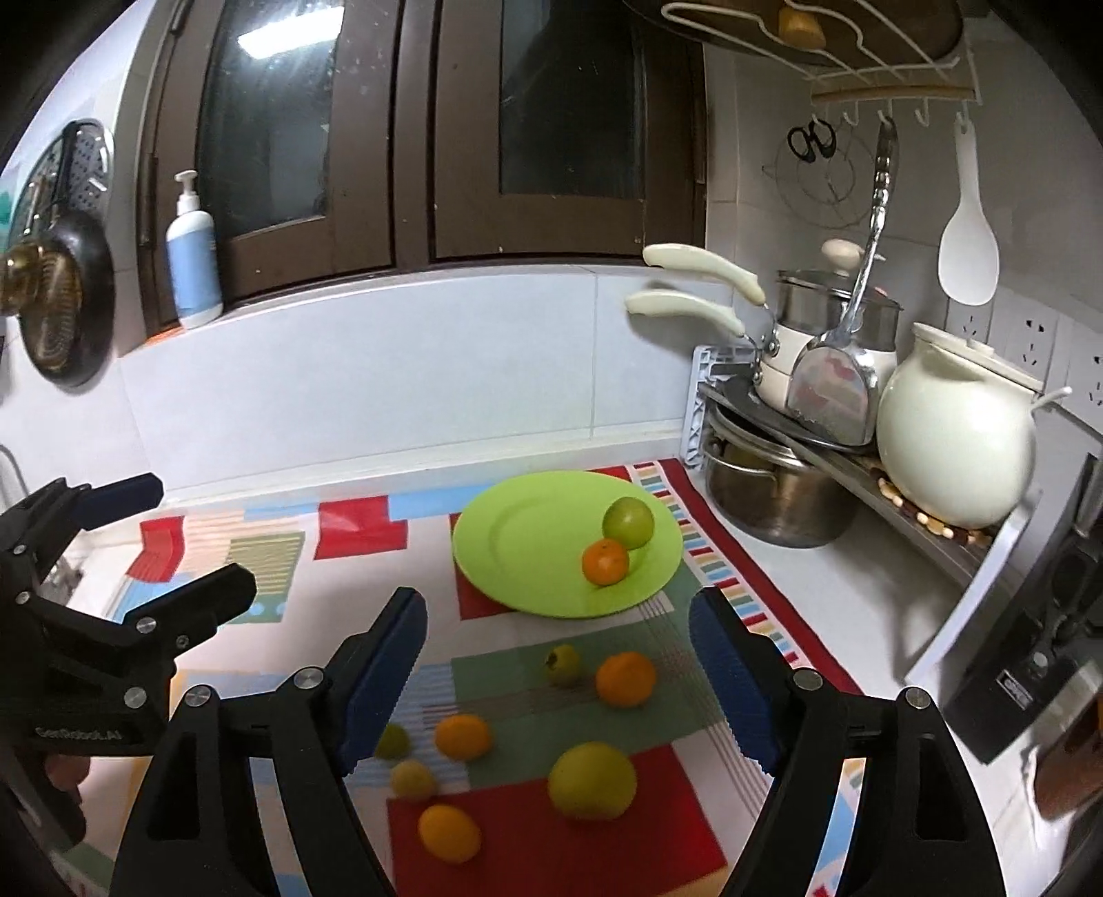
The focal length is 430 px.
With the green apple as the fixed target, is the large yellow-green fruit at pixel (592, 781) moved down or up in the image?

up

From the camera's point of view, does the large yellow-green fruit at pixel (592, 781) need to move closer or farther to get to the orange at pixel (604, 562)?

farther

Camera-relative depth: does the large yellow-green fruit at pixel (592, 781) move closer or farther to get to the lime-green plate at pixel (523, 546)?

farther

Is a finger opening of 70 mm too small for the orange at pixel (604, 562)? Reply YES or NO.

NO

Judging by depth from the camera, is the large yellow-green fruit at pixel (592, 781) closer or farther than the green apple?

closer

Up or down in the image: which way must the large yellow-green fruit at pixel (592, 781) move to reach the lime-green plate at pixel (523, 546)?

up

